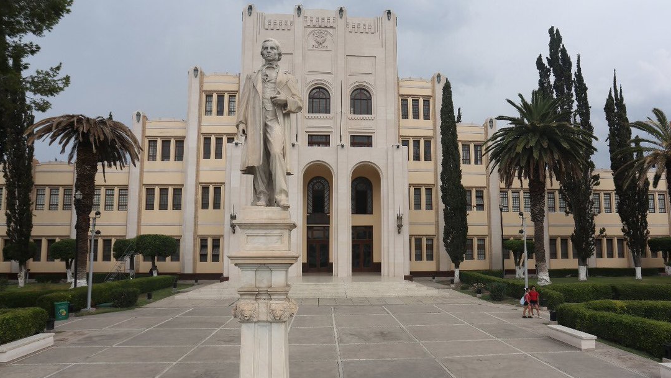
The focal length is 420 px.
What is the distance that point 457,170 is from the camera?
112ft

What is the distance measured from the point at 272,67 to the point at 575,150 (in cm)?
2634

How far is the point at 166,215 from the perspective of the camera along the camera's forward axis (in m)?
38.7

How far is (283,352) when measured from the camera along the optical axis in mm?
5453

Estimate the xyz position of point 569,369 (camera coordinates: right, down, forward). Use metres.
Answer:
(5.72, 4.40, 10.11)

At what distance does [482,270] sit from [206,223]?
977 inches

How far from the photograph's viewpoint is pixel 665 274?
37.7m

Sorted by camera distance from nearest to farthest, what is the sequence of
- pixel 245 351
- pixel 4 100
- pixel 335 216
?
pixel 245 351, pixel 4 100, pixel 335 216

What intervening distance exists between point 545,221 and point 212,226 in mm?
31232

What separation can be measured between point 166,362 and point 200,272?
27.7 meters

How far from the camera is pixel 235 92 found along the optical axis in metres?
39.8

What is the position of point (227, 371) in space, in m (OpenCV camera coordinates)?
(-2.58, 4.38, 10.19)

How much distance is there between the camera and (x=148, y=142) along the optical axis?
39854mm

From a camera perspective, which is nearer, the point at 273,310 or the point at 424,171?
the point at 273,310

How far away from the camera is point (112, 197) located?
39155 millimetres

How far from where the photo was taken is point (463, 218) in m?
33.6

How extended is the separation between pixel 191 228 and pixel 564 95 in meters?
34.7

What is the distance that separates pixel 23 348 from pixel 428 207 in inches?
1276

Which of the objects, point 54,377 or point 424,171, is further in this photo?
point 424,171

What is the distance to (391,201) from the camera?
3299cm

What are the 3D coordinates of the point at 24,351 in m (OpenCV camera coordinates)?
(-8.62, 4.50, 11.97)

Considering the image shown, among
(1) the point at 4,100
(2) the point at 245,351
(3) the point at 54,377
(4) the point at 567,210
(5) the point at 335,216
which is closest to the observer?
(2) the point at 245,351

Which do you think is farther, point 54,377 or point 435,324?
point 435,324
